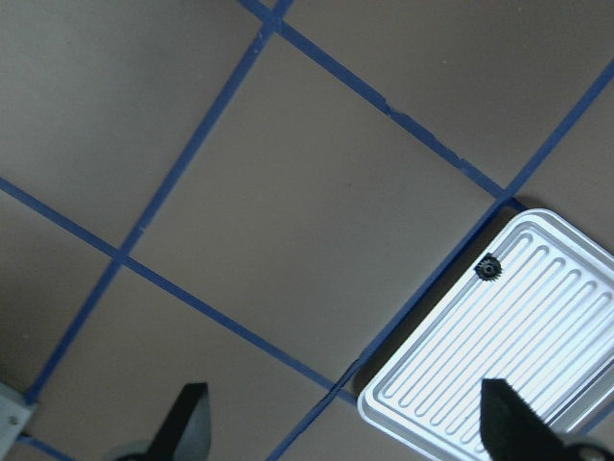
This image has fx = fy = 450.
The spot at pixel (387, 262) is 0.0 centimetres above the table.
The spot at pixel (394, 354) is 1.5 centimetres above the table.
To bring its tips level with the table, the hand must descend 23.8 centimetres.
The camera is 37.4 centimetres above the table.
